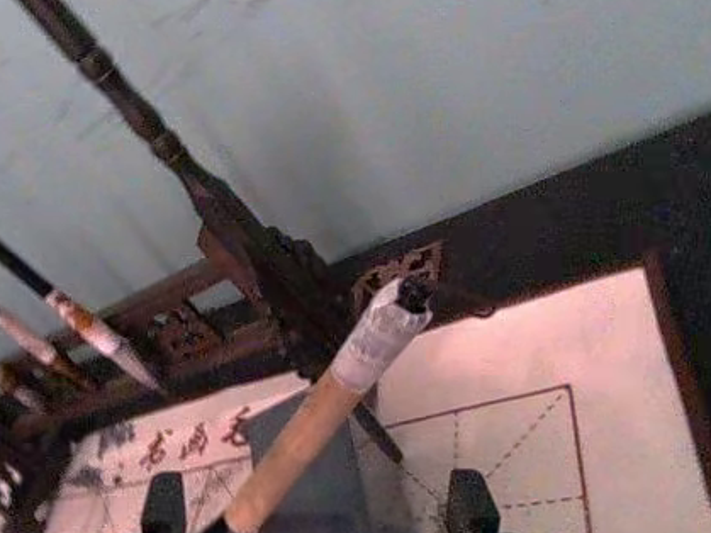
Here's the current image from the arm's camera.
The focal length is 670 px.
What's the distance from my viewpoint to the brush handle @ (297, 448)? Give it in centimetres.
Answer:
20.0 cm.
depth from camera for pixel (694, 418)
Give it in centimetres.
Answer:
24.6 cm.
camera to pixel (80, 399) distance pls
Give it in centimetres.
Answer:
38.0 cm.
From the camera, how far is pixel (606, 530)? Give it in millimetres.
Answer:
237 mm.
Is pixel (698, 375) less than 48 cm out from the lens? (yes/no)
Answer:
Yes.
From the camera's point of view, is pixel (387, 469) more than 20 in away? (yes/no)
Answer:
No.
